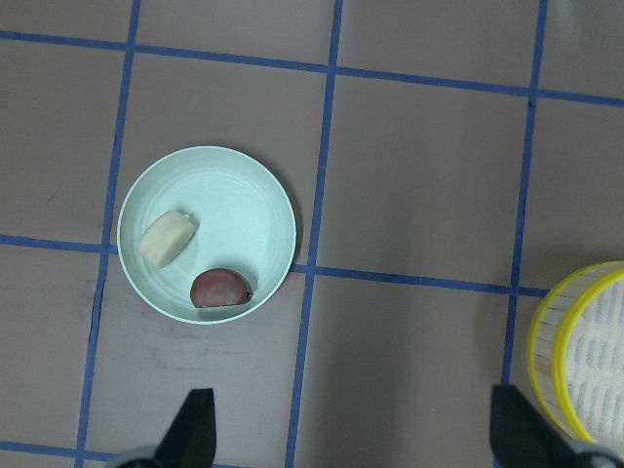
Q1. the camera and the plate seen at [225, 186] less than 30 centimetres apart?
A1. No.

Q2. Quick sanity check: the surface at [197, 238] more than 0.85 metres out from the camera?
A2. No.

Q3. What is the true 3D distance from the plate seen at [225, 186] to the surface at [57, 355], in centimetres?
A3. 27.8 centimetres.

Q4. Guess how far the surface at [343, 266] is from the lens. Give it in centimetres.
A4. 53.5 centimetres.

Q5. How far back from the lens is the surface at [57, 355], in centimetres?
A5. 52.5 centimetres.

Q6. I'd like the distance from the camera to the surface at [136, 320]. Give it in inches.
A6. 20.8 inches.

